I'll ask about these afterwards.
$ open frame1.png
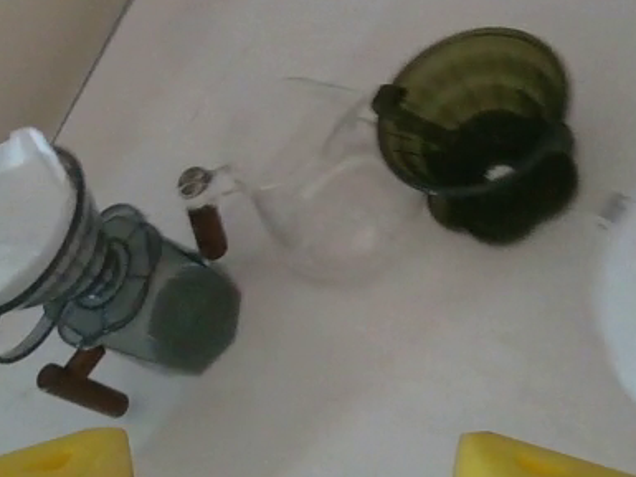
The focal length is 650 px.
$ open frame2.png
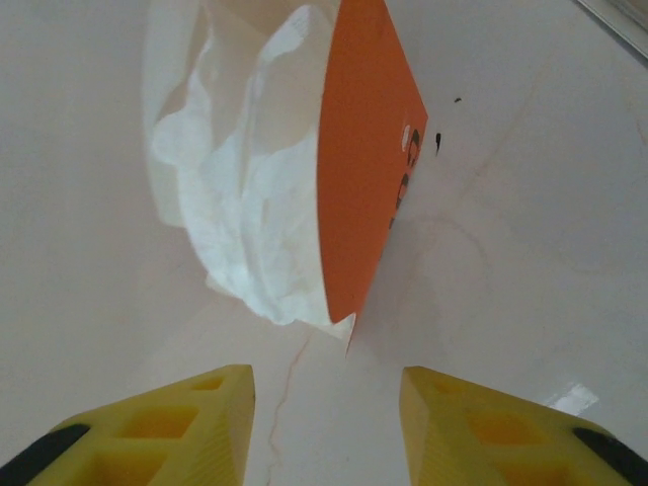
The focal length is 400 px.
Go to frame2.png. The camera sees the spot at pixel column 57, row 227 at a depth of 24.2 cm.
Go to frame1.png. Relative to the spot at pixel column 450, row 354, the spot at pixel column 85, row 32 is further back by 38.5 cm.
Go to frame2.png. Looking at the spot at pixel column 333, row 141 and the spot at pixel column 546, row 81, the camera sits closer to the spot at pixel column 333, row 141.
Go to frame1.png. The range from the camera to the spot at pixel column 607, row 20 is 43.0 cm.
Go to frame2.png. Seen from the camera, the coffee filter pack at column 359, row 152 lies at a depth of 11.1 cm.
